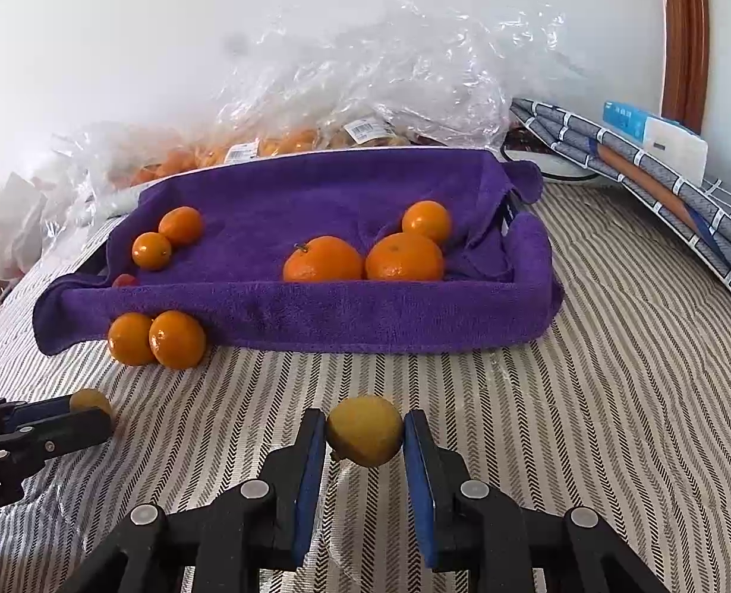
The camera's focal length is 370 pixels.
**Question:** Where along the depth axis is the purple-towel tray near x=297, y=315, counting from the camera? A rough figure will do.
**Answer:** Approx. 7 inches

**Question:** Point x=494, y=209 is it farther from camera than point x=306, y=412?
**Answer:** Yes

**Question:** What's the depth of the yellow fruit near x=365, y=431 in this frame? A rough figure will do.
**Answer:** Approx. 4 inches

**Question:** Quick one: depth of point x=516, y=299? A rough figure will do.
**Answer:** Approx. 6 inches

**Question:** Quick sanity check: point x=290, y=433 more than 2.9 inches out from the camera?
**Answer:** Yes

